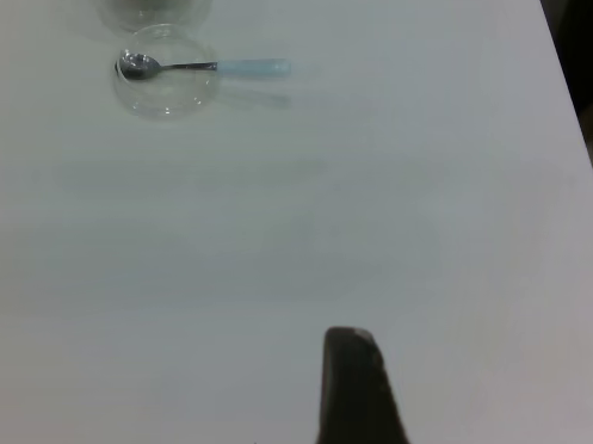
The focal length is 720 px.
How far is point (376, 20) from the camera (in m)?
0.61
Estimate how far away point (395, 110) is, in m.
0.56
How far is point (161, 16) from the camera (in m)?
0.62
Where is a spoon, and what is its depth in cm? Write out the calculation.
Location: (136, 66)
Edges: (118, 64), (286, 74)
Span in the image = sqrt((286 - 118)^2 + (74 - 64)^2) = 168 px
Actual span: about 13.7 cm
Distance from the camera = focal length * actual span / span in the image = 720 * 13.7 / 168 = 58.7 cm
